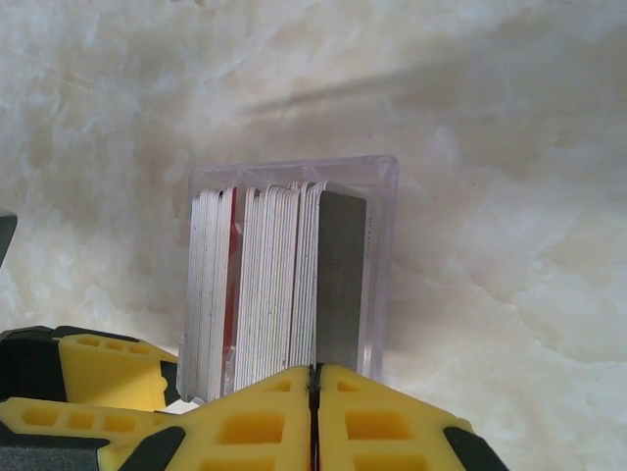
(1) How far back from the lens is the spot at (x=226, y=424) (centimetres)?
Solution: roughly 6.8 centimetres
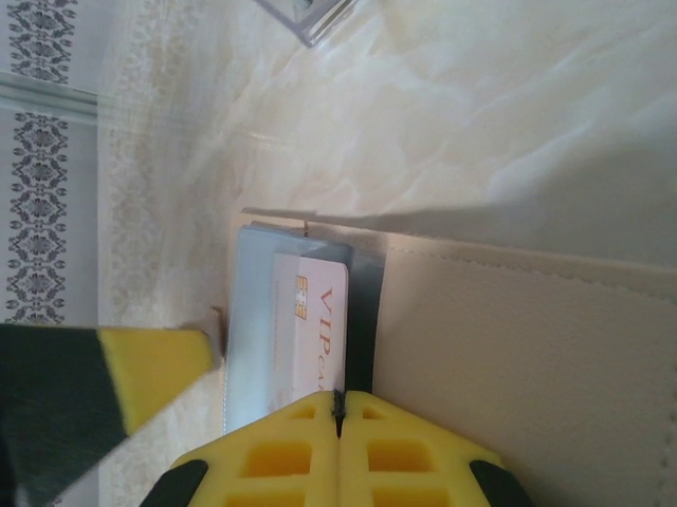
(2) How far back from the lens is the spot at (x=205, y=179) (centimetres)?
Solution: roughly 21.7 centimetres
